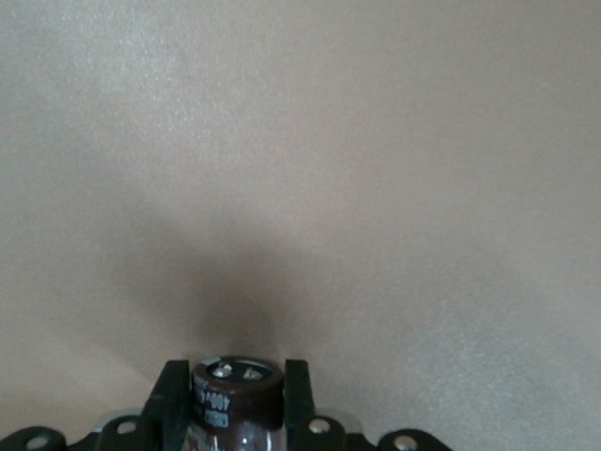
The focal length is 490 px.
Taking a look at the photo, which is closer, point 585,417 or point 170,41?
point 170,41

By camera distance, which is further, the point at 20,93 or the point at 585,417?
the point at 585,417

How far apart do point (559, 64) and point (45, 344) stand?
0.20 m

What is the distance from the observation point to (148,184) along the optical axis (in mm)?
164

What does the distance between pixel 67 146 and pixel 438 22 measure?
0.433 feet

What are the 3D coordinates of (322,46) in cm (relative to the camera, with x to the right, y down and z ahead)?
(0.7, -6.0, 16.5)

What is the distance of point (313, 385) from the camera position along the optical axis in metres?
0.17

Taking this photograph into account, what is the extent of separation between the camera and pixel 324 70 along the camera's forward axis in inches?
6.53

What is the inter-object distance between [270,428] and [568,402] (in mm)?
111

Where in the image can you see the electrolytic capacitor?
(233,433)

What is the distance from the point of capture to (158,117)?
0.534ft

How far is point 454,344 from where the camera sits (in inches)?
6.96

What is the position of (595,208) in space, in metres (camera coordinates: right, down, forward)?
(0.102, -0.006, 0.177)

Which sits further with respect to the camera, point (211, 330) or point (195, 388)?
point (211, 330)

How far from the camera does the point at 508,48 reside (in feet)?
0.56

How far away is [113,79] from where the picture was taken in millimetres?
161

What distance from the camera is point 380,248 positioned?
0.17 meters

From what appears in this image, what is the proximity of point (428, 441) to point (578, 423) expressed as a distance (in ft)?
0.33
